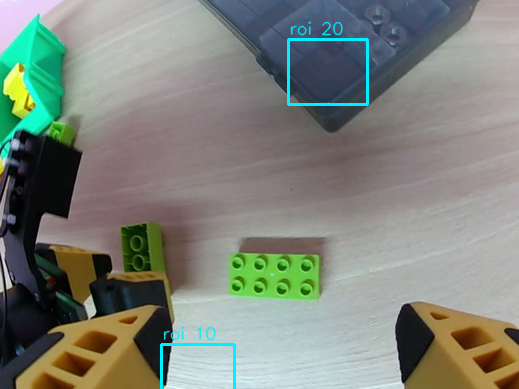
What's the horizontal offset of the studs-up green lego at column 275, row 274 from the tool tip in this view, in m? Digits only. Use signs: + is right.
-0.004
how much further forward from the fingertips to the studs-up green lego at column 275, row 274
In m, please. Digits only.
0.092
